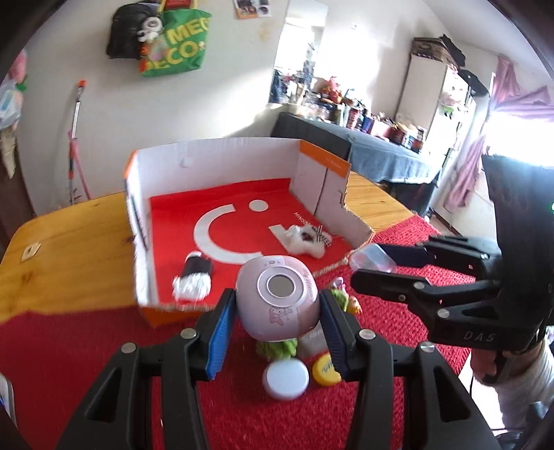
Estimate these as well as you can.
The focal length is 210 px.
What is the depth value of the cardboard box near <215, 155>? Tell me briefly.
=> From the lens, the cardboard box near <215, 155> is about 0.293 meters away.
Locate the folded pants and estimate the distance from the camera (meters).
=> I can't see the folded pants here.
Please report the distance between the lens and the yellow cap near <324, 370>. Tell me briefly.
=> The yellow cap near <324, 370> is at a depth of 0.156 meters.
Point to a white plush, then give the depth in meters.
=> <306, 240>, 0.274 meters
